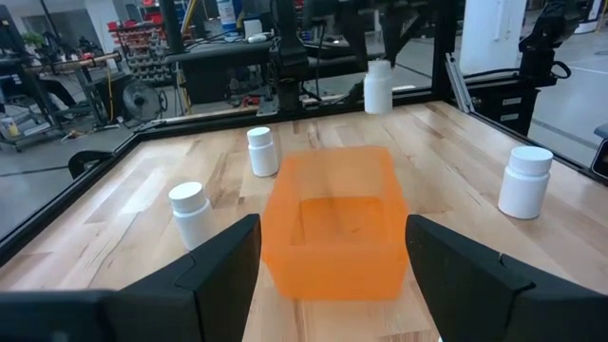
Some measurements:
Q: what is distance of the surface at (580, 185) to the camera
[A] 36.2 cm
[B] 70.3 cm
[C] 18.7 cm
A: A
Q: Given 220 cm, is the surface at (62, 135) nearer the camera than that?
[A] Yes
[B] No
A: B
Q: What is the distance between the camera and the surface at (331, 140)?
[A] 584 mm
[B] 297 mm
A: A
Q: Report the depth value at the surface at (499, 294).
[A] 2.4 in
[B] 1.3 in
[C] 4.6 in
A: A
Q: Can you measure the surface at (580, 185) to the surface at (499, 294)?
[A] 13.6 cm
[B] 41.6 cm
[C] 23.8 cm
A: B
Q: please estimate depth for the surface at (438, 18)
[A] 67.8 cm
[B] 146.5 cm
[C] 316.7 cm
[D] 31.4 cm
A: A
